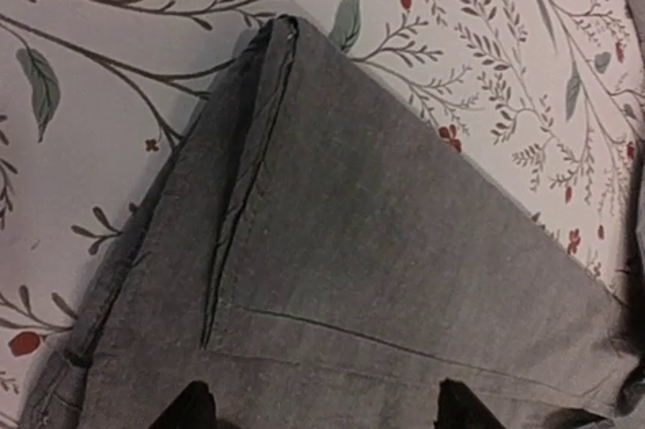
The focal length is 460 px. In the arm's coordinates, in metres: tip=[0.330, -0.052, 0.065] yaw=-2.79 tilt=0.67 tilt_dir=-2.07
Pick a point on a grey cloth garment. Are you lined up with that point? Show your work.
Grey cloth garment: at (318, 262)
Where the gripper would land, going straight down: (235, 325)
Error right in the image ~ 0.030 m
Error up in the image ~ 0.018 m
Image right, in the arm's axes = (cos(yaw), sin(yaw)) = (cos(-2.79), sin(-2.79)) = (-0.939, -0.344)
Image up, in the arm's axes = (-sin(yaw), cos(yaw)) = (0.344, -0.939)
Move = error right * image right + error up * image up = 0.030 * (-0.939, -0.344) + 0.018 * (0.344, -0.939) = (-0.022, -0.027) m
Goal = tip + move = (0.330, -0.052) + (-0.022, -0.027) = (0.308, -0.079) m
Length of the move = sqrt((-0.022)**2 + (-0.027)**2) = 0.035 m
Lined up (within 0.02 m)? 0.035 >= 0.02, so no
